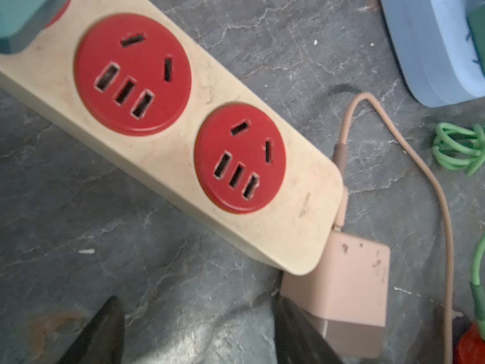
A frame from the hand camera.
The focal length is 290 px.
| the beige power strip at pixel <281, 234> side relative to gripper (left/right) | right |
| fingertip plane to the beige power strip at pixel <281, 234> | 0.8 in |
